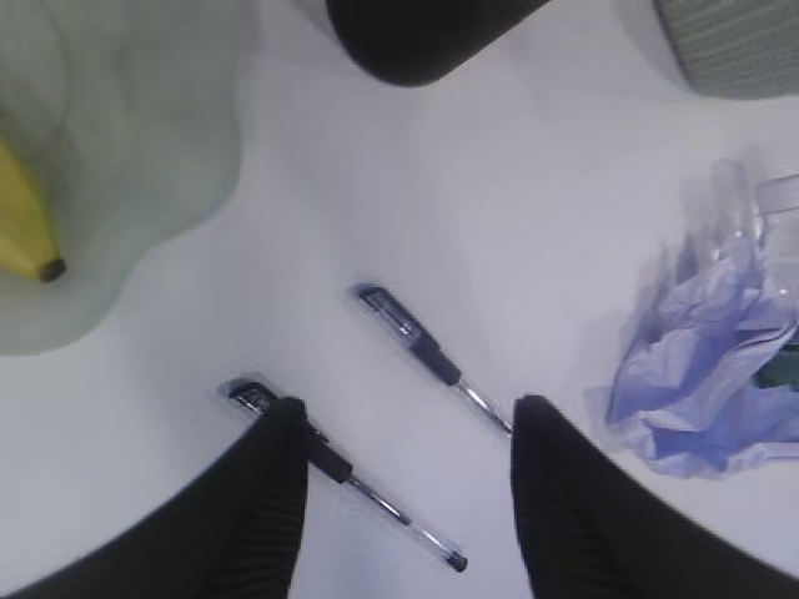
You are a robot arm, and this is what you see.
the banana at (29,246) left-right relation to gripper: left
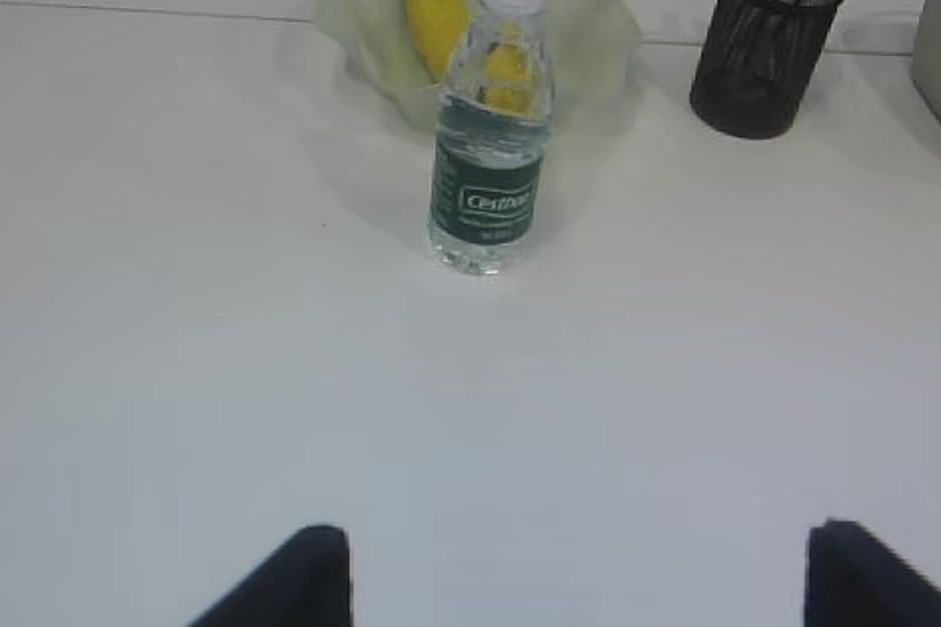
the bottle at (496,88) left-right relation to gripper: left
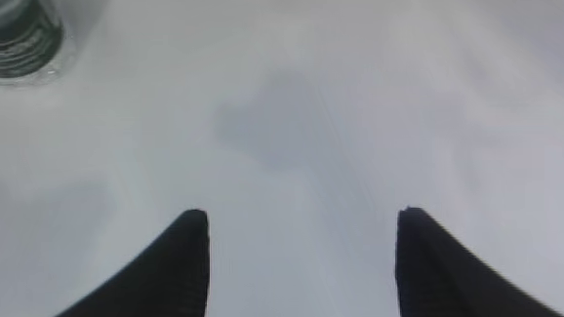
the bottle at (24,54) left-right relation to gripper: left
